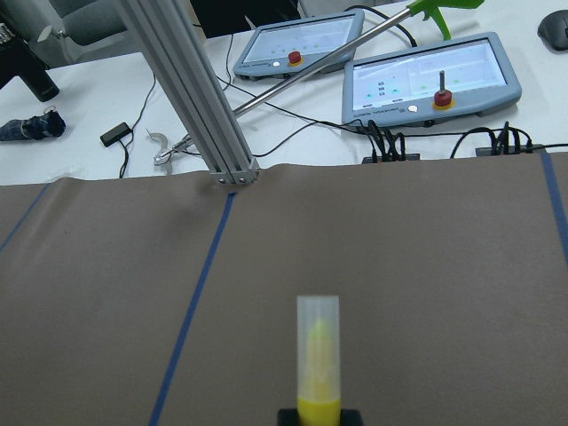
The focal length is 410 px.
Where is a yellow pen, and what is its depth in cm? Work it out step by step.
Pixel: (318, 311)
Opposite edges: (297, 360), (339, 360)
Apparent span = 339 - 297 = 42 px
True span ~ 1.5 cm
Distance = focal length * true span / apparent span = 410 * 1.5 / 42 = 14.6 cm
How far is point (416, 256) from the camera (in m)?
0.448
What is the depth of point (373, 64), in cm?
84.6
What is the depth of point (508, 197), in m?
0.461
